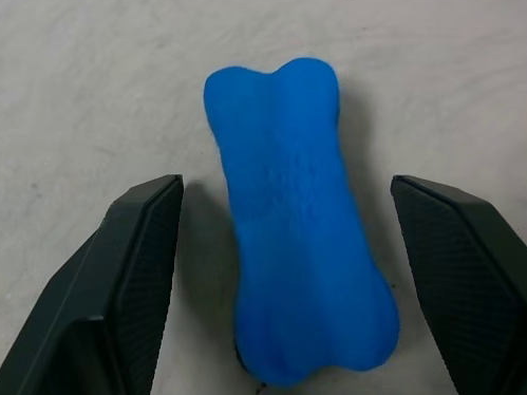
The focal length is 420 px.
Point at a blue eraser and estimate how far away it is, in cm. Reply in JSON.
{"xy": [316, 308], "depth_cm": 8.3}
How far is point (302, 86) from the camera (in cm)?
10.8
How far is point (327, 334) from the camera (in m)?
0.081
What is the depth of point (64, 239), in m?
0.109
